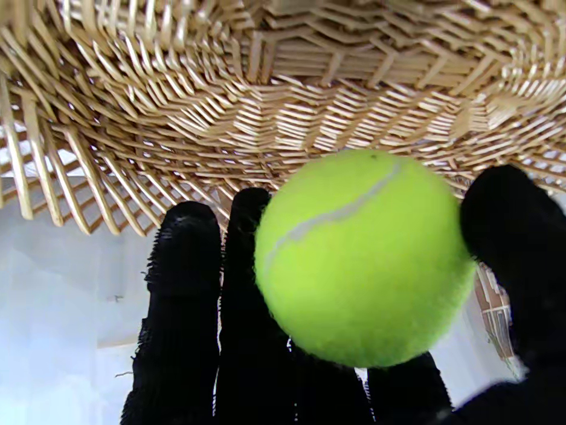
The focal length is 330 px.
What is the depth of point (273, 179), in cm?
22.7
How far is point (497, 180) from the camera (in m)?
0.080
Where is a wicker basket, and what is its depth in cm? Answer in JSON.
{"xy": [140, 104], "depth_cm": 15.6}
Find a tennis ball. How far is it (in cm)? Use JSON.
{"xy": [366, 265], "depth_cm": 7.6}
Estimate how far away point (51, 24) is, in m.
0.112
